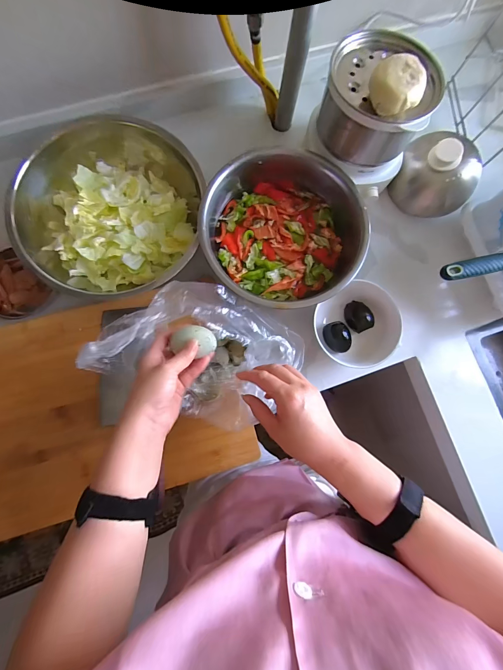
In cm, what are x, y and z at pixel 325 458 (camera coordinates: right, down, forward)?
(8.0, 13.4, 32.6)

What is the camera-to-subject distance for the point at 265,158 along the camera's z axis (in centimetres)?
48.5

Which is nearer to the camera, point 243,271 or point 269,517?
point 269,517

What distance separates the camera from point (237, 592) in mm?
221

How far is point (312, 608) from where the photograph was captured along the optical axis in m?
0.216

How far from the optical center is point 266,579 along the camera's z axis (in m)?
0.237

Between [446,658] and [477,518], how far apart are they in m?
0.489

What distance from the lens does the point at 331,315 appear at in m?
0.533

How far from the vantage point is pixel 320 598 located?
0.740 feet

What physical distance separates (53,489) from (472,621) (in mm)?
524

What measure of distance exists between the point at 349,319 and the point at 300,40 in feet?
1.368

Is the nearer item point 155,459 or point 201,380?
point 155,459

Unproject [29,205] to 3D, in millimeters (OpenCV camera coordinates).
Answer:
(-356, -207, 482)

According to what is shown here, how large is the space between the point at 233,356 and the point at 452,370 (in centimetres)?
46.2

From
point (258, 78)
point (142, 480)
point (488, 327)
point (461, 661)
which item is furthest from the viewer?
point (488, 327)

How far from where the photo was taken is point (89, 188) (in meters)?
0.479

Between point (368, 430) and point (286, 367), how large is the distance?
1171 millimetres

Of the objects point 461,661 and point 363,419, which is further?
point 363,419

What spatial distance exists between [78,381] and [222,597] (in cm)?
40.2

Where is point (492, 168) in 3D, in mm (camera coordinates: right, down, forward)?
(517, -358, 646)

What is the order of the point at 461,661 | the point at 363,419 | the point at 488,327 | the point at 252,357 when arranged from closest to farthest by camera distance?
the point at 461,661, the point at 252,357, the point at 488,327, the point at 363,419

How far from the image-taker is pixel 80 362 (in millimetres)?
337

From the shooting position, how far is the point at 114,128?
24.72 inches
